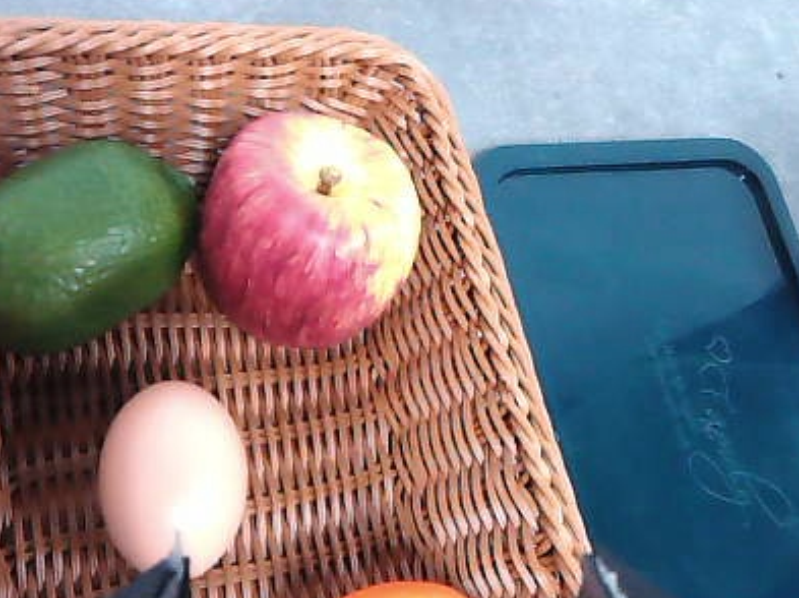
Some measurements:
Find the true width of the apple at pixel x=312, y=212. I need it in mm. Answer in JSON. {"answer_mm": 67}
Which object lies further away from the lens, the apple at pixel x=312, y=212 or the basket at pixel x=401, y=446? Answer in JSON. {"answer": "basket"}
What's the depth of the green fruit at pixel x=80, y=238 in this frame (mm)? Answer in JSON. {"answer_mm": 267}
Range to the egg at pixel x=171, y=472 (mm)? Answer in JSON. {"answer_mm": 266}
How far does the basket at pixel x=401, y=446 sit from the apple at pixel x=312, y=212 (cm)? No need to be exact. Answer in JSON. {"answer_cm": 10}
